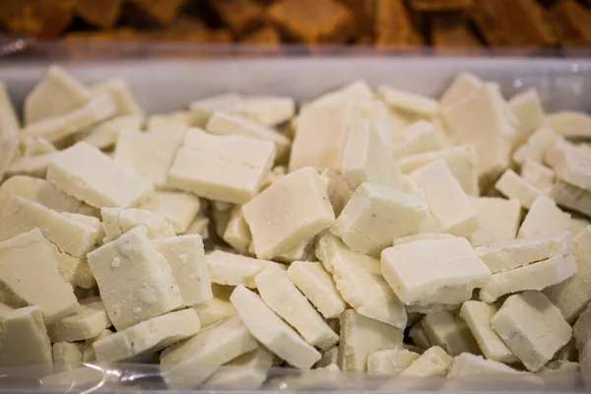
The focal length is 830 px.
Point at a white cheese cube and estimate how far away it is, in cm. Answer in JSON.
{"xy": [147, 337], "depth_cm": 27.3}
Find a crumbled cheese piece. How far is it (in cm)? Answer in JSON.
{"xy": [531, 328], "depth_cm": 28.4}
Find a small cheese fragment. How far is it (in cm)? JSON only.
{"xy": [97, 178], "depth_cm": 31.1}
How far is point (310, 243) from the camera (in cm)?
31.2
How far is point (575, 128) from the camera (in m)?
0.377
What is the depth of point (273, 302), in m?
0.285
